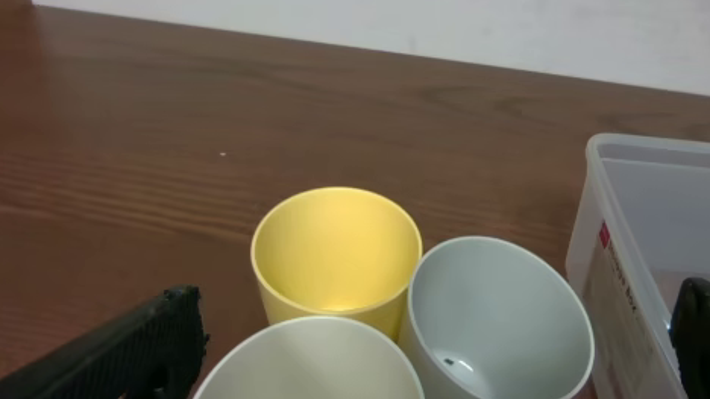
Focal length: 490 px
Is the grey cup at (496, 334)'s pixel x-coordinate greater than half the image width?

yes

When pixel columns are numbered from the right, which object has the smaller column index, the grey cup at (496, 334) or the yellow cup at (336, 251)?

the grey cup

